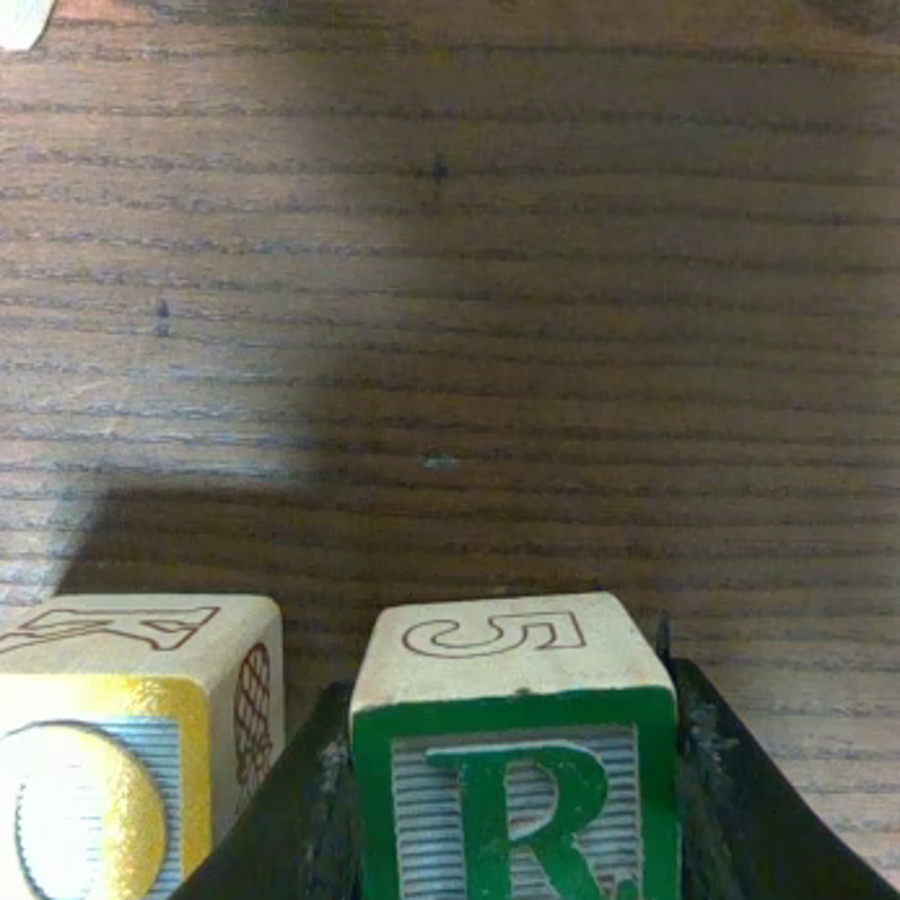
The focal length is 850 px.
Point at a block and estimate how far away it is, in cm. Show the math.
Position in the image: (514, 719)
Endpoints: (357, 762), (673, 755)
Span in pixels = sqrt((673 - 357)^2 + (762 - 755)^2) = 316 px
Actual span: about 2.8 cm
Depth = focal length * actual span / span in pixels = 850 * 2.8 / 316 = 7.5 cm
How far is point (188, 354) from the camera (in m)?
0.104
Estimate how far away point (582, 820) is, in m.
0.075
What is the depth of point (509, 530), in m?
0.106
